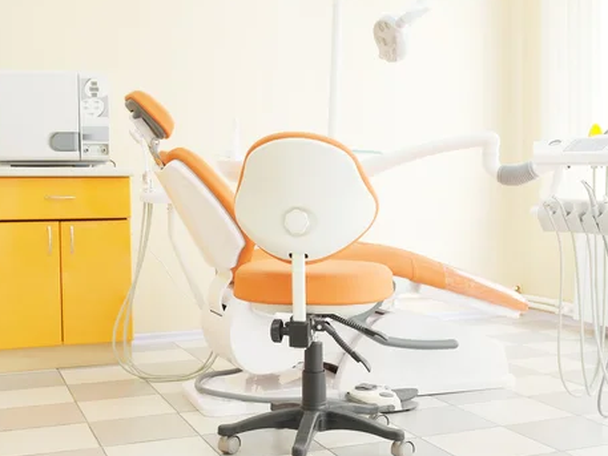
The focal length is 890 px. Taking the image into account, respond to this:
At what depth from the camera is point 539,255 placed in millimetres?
5338

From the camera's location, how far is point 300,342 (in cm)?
249

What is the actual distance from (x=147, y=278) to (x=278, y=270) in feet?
6.89

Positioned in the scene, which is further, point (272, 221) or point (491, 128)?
point (491, 128)

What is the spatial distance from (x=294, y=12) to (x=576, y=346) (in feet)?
7.61

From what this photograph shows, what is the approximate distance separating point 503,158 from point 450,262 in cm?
77

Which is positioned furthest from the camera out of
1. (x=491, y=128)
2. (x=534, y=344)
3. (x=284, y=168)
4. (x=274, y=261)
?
(x=491, y=128)

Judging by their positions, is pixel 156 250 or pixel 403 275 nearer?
pixel 403 275

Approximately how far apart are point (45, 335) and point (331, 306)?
73.6 inches

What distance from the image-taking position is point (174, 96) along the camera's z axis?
183 inches

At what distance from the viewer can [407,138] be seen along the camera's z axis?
17.0ft

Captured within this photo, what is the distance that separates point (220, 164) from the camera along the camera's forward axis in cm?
354

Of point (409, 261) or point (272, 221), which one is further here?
point (409, 261)

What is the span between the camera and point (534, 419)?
308 cm

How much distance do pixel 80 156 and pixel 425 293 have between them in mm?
1722

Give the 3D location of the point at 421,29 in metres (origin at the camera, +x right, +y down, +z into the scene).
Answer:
(0.69, -1.16, 5.21)

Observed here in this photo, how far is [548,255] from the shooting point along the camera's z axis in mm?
5258

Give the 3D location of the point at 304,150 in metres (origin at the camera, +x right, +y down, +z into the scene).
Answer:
(0.00, -0.20, 2.35)

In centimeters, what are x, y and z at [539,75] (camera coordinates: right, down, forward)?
(141, -92, 528)

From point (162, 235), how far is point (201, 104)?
72cm

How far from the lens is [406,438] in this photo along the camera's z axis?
2.83 metres

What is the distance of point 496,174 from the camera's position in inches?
110

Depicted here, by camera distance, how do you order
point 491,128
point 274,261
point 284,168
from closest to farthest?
1. point 284,168
2. point 274,261
3. point 491,128
